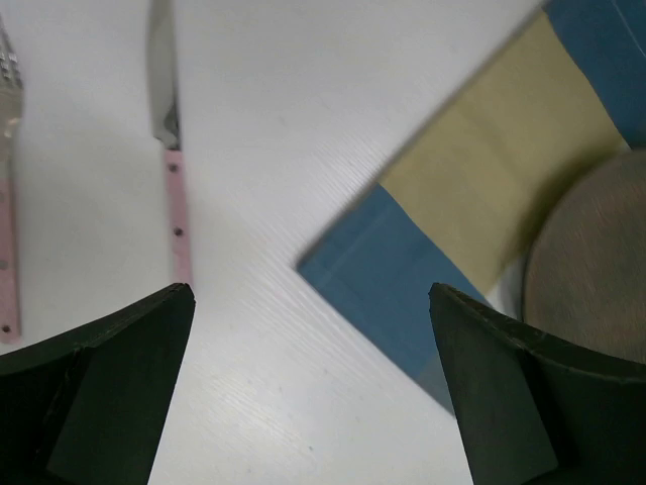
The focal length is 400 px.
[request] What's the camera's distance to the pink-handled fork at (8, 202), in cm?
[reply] The distance from the camera to the pink-handled fork at (8, 202) is 26.1 centimeters.
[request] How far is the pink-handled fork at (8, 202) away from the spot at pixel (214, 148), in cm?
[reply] A string stretched from the pink-handled fork at (8, 202) to the spot at pixel (214, 148) would measure 14.0 centimeters.
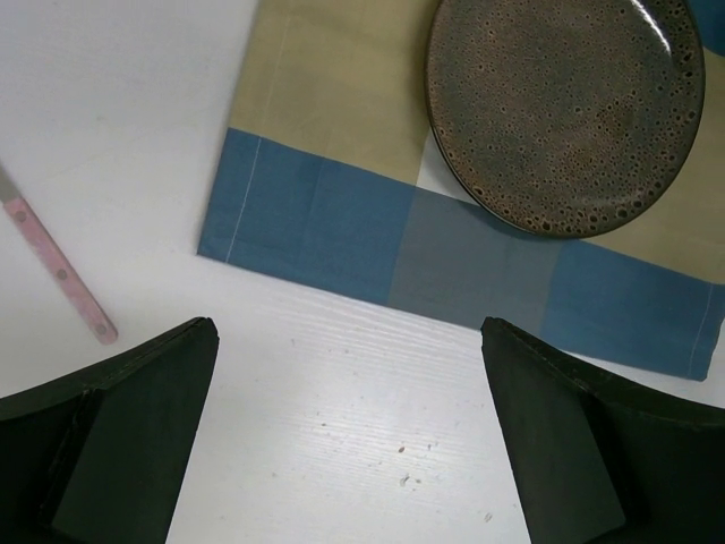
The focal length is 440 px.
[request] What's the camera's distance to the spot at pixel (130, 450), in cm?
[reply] The distance from the camera to the spot at pixel (130, 450) is 9.6 centimeters.
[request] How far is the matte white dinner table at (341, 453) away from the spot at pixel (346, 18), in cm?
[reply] A string stretched from the matte white dinner table at (341, 453) to the spot at pixel (346, 18) would measure 33.7 centimeters.
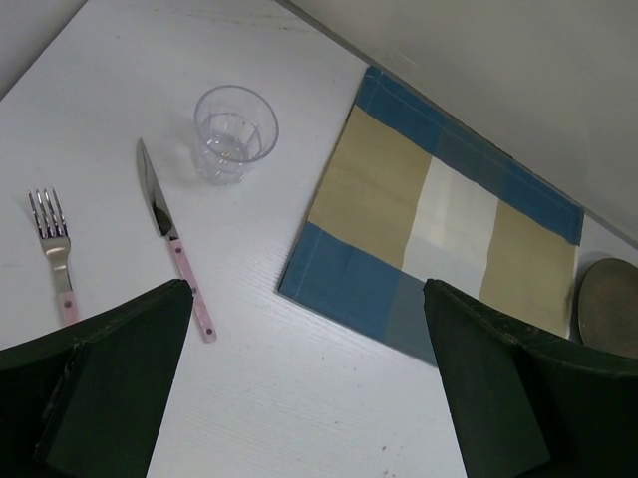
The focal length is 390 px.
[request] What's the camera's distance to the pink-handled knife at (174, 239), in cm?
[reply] The distance from the camera to the pink-handled knife at (174, 239) is 41.7 centimeters.
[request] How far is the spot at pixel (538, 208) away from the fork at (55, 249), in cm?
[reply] A string stretched from the spot at pixel (538, 208) to the fork at (55, 249) would measure 68.9 centimeters.
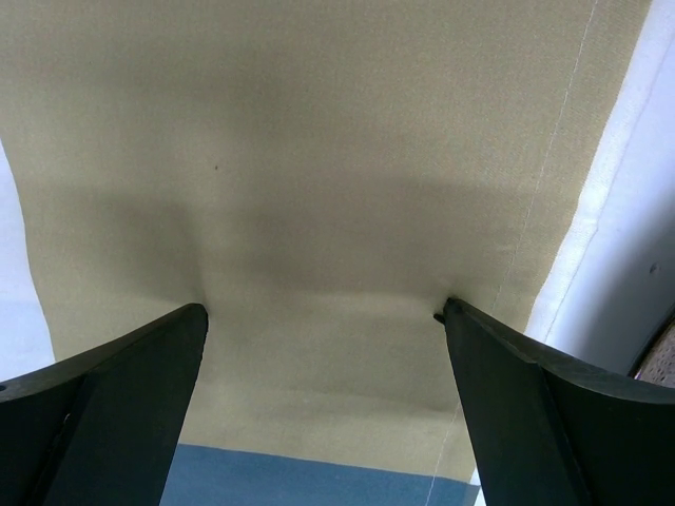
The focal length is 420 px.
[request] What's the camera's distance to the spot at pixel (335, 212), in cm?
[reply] The distance from the camera to the spot at pixel (335, 212) is 13.6 centimeters.
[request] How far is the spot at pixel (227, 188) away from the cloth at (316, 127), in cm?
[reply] A string stretched from the spot at pixel (227, 188) to the cloth at (316, 127) would measure 3.5 centimeters.
